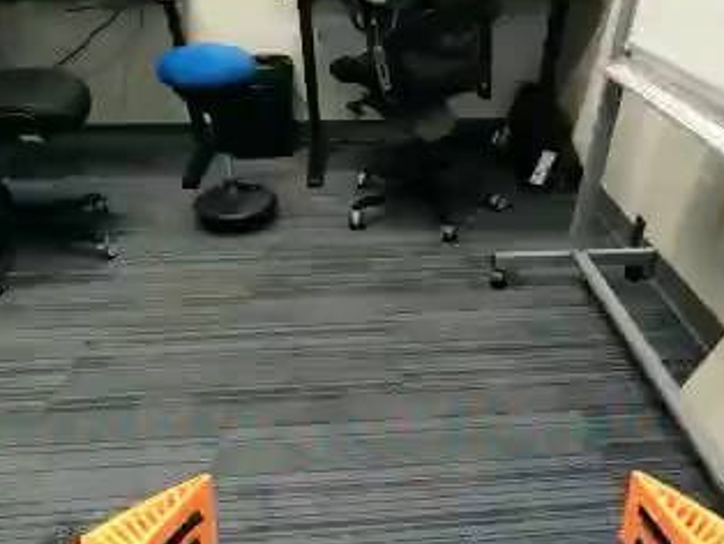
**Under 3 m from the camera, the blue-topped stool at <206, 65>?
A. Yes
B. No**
A. Yes

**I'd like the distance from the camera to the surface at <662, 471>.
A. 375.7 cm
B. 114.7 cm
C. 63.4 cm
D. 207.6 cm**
B. 114.7 cm

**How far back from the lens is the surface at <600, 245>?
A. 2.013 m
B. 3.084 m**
A. 2.013 m

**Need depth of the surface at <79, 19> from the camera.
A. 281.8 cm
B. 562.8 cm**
A. 281.8 cm

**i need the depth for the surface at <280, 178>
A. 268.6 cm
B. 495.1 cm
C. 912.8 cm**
A. 268.6 cm

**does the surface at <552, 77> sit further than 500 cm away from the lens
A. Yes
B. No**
B. No

